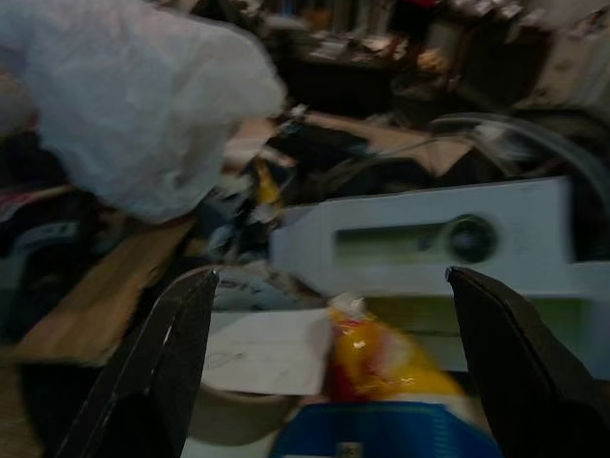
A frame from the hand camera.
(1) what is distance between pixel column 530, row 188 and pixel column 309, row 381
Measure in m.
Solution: 0.143m.
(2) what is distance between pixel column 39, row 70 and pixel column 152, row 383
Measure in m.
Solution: 0.191m.
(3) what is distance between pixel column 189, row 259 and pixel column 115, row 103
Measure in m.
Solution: 0.106m.
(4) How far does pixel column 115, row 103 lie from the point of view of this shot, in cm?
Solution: 19.2cm.
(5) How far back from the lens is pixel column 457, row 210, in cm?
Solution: 20.4cm.
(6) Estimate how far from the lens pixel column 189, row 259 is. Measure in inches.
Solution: 10.1in.
